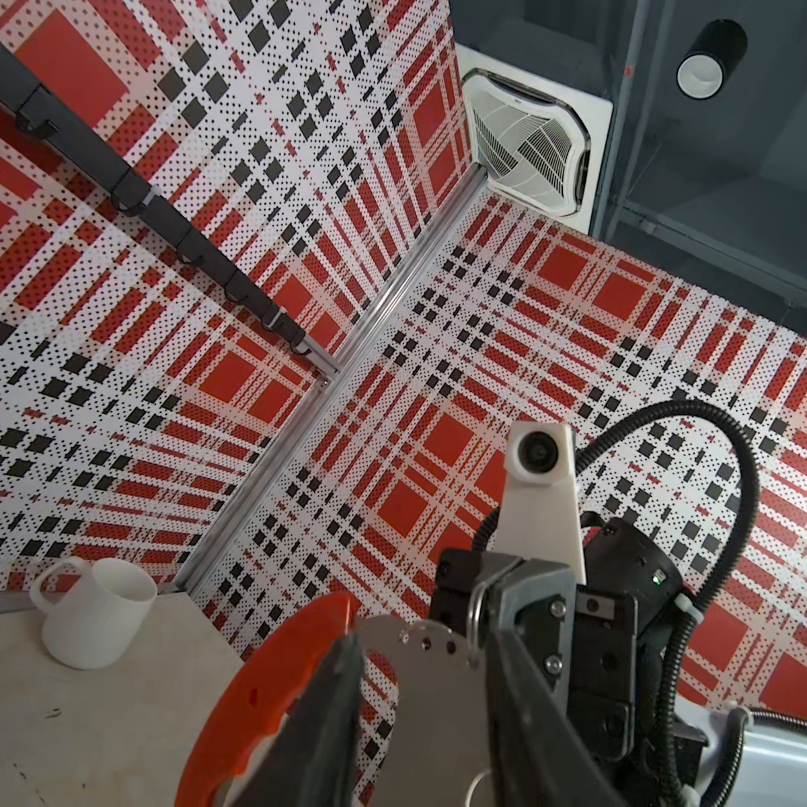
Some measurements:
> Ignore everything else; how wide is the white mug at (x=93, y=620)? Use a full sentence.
For the white mug at (x=93, y=620), the width is 0.142 m.
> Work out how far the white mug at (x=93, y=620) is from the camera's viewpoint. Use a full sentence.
The picture puts the white mug at (x=93, y=620) at a depth of 0.519 m.
